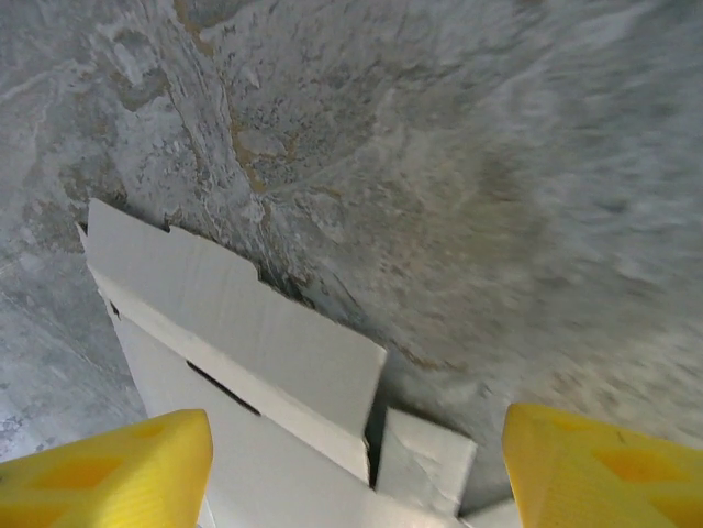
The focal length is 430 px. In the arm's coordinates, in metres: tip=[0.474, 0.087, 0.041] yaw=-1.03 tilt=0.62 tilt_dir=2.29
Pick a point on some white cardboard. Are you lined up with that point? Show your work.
White cardboard: pixel (425, 459)
Spot straight below the gripper: (407, 366)
Offset right in the image ≈ 0.008 m
Offset up in the image ≈ -0.032 m
Image right, in the arm's axes = (cos(yaw), sin(yaw)) = (cos(-1.03), sin(-1.03)) = (0.515, -0.857)
Image up, in the arm's axes = (-sin(yaw), cos(yaw)) = (0.857, 0.515)
Move = offset right × image right + offset up × image up = 0.008 × (0.515, -0.857) + (-0.032) × (0.857, 0.515) = (-0.023, -0.023) m
Target = tip + move = (0.474, 0.087) + (-0.023, -0.023) = (0.451, 0.064) m
Distance to move = √((-0.023)² + (-0.023)²) = 0.033 m
Lined up (within 0.02 m)? 0.033 ≥ 0.02, so no
